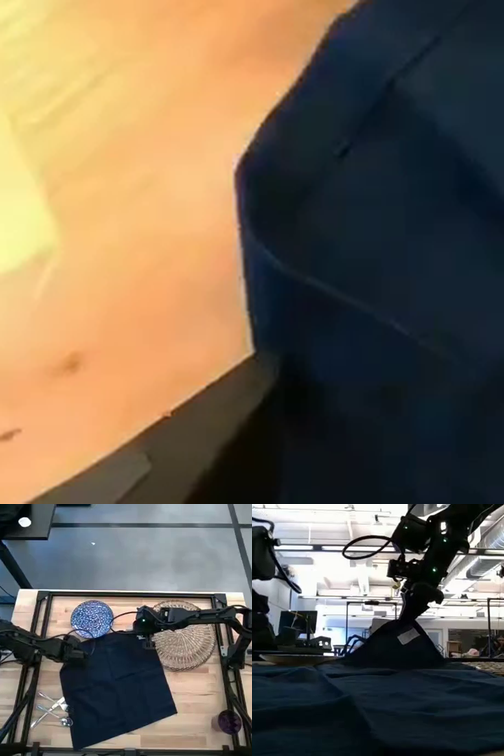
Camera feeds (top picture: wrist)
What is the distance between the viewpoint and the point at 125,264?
126 mm

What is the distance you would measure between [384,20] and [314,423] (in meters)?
0.065

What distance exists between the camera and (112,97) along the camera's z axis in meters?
0.127

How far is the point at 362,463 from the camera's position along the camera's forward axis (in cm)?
10.9

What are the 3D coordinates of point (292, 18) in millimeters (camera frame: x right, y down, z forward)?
(7, -39, 118)

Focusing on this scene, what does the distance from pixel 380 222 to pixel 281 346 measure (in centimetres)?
2.5

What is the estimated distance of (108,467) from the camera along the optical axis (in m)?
0.069

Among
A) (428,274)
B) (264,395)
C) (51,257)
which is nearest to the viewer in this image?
(264,395)

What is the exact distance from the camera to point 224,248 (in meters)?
0.121

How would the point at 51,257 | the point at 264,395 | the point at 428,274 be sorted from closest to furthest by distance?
1. the point at 264,395
2. the point at 428,274
3. the point at 51,257

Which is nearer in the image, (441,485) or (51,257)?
(441,485)

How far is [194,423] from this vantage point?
7.8 cm

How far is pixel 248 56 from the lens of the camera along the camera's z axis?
0.120 metres

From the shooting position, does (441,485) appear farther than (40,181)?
No

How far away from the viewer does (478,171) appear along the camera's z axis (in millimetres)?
105

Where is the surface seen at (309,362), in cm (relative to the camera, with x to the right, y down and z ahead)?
(0.9, 1.7, 11.2)

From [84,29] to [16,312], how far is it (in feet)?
0.167

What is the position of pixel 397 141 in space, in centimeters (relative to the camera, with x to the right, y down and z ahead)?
(2.3, -1.7, 11.0)

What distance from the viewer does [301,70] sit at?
118 millimetres

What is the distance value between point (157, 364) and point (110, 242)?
0.022m

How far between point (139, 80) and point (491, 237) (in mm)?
65
